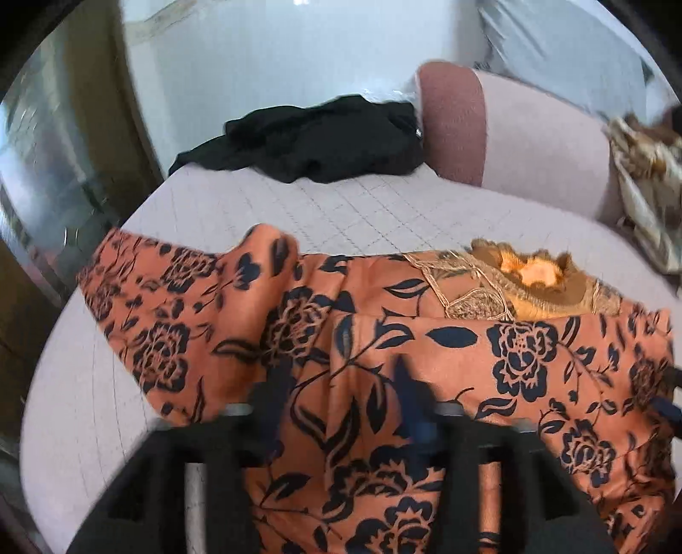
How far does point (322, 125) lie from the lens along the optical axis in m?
0.269

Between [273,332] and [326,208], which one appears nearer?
[273,332]

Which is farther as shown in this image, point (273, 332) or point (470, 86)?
point (470, 86)

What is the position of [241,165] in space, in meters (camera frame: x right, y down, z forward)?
(-0.140, -0.177, 0.315)

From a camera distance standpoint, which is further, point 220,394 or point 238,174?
point 238,174

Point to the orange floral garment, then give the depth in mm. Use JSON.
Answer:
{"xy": [384, 341], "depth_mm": 119}

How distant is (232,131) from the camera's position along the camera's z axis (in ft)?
1.124

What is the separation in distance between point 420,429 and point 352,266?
0.123m

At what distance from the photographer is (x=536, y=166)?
0.965 ft

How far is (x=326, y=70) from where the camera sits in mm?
471

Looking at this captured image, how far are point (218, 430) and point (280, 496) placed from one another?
0.072 meters

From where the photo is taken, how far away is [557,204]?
12.49 inches

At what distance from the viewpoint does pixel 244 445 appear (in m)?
0.063

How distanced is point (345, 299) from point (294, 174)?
0.205m

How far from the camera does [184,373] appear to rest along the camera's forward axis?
143 millimetres

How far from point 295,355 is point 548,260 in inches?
8.83

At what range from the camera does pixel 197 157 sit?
0.358 m

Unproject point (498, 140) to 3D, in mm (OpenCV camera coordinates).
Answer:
(236, -227, 291)
